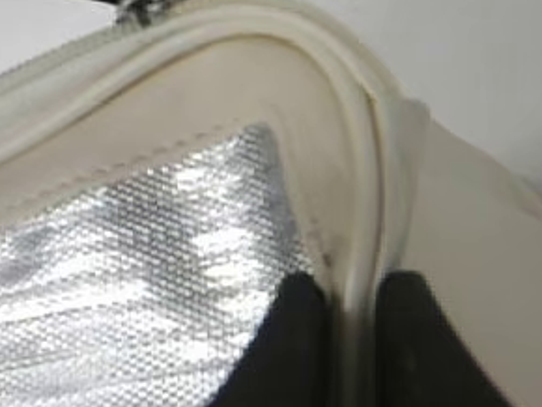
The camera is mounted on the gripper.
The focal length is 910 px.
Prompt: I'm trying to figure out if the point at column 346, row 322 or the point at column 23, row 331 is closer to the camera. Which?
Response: The point at column 346, row 322

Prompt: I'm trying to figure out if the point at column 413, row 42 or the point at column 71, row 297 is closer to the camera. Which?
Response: The point at column 71, row 297

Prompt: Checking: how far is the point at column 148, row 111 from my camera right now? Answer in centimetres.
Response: 13.2 centimeters

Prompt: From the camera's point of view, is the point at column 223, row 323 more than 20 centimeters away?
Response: No

